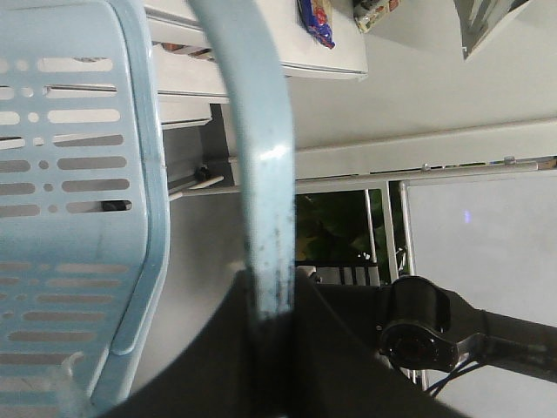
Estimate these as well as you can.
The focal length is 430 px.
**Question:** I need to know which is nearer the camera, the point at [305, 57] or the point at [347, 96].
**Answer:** point at [305, 57]

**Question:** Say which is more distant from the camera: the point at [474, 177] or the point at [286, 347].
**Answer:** point at [474, 177]

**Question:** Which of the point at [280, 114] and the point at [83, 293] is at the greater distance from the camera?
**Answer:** point at [83, 293]

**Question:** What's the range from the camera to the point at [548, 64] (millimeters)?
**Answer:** 1235

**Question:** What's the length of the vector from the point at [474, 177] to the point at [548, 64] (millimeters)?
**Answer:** 444

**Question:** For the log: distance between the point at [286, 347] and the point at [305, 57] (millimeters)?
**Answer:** 720

